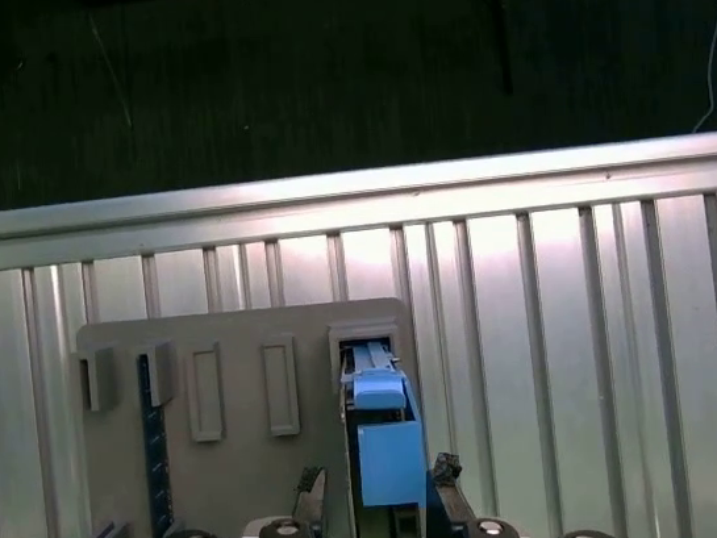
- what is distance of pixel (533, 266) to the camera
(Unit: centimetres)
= 33.0
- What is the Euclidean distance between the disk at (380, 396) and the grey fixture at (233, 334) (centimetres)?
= 17.4
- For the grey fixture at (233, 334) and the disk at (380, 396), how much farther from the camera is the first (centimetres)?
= 15.2
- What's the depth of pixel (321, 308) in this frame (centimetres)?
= 32.0
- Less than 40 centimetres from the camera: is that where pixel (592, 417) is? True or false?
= true
